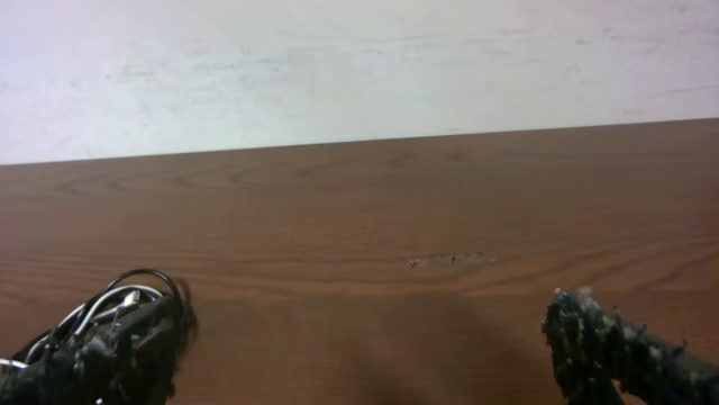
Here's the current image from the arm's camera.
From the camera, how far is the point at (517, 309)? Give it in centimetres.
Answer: ~29.2 cm
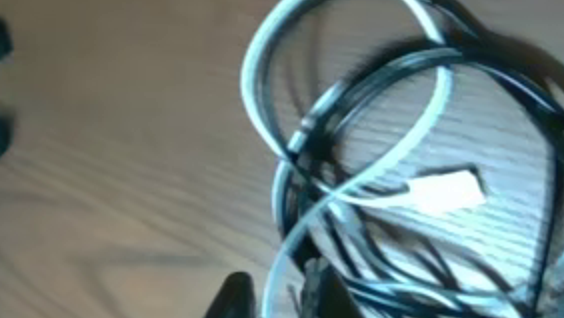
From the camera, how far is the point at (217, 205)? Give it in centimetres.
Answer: ~33.5 cm
